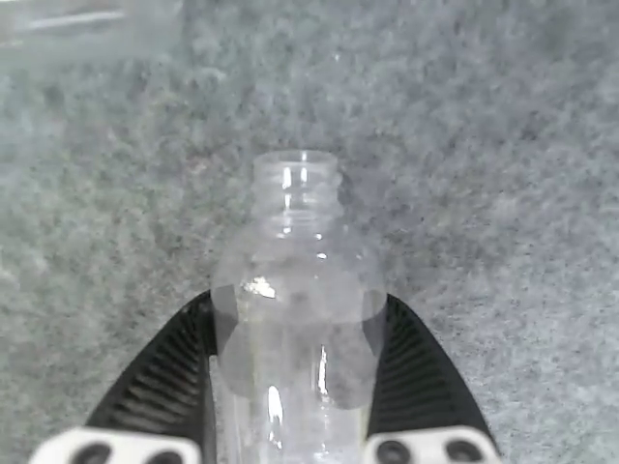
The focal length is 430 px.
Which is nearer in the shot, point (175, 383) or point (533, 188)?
point (175, 383)

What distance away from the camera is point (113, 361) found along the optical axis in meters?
0.134

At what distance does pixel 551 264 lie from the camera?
0.134 meters

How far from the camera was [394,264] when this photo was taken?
13.0cm

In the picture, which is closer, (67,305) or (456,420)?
(456,420)

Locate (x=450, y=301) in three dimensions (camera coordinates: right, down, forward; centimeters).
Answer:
(4.1, 2.1, 13.6)

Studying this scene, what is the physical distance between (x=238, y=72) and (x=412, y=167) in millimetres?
52

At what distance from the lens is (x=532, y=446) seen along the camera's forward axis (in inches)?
6.41

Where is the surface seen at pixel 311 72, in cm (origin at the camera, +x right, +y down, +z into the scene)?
(-0.1, -4.0, 10.9)

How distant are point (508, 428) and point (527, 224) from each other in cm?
8.0

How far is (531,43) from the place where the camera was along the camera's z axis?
110 millimetres

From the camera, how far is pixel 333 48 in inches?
4.23

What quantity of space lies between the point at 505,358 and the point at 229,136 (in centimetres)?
11.4

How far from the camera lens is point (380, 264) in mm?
130

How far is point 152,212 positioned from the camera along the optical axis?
11.9 cm

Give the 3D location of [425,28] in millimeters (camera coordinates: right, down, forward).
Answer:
(26, -50, 107)

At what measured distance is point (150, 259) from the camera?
124 mm

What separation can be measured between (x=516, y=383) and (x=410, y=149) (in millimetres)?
93

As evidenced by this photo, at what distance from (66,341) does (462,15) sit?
14.2cm

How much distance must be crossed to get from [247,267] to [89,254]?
0.149ft
